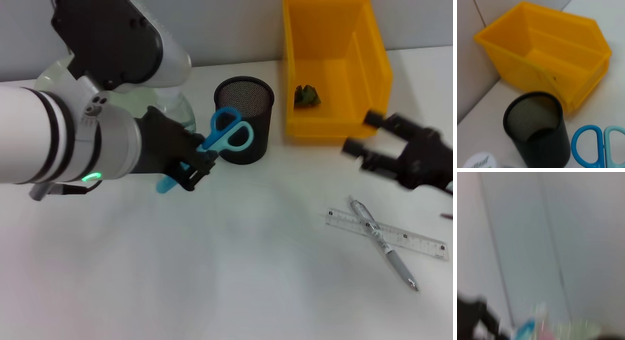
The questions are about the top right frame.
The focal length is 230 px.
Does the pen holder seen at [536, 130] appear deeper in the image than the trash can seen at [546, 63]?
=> No
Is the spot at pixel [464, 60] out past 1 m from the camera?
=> No
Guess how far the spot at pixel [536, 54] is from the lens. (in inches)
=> 22.5 in
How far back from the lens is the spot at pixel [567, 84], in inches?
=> 19.1 in
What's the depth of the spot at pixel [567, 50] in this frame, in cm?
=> 49.6 cm
